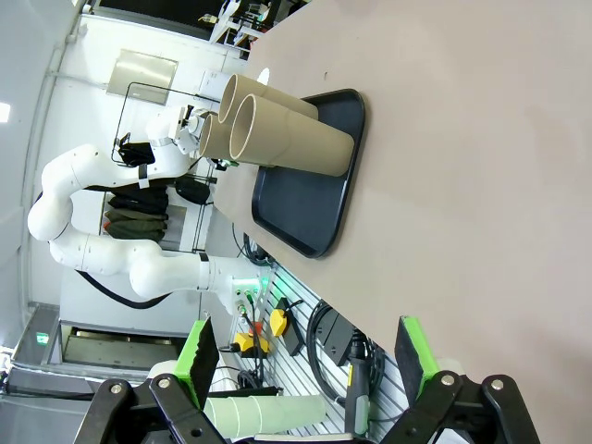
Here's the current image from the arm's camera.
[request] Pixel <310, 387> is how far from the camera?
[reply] That's 732 mm.
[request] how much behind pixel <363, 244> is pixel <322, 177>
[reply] That's about 107 mm.
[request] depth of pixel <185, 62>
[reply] It's roughly 3754 mm from the lens.
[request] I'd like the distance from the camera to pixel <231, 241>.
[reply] Estimated at 3544 mm.
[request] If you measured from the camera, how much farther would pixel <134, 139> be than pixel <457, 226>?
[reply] 3445 mm farther.
